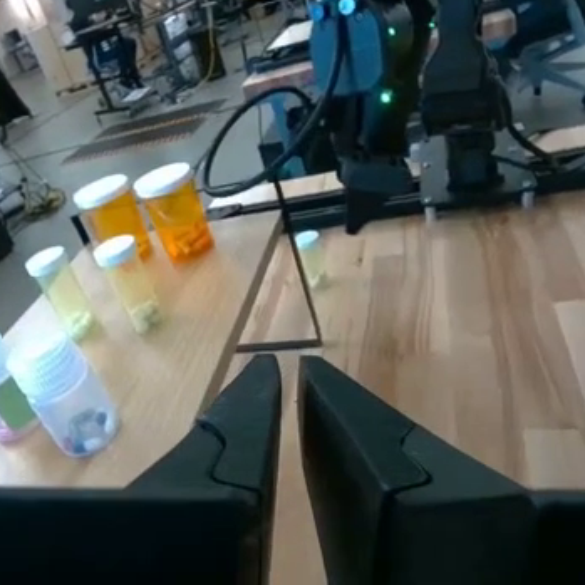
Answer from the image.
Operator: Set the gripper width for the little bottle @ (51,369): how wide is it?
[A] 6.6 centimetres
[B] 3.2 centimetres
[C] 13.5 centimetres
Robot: [B]
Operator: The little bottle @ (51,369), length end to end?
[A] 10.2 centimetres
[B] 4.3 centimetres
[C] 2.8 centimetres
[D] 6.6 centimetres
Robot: [D]
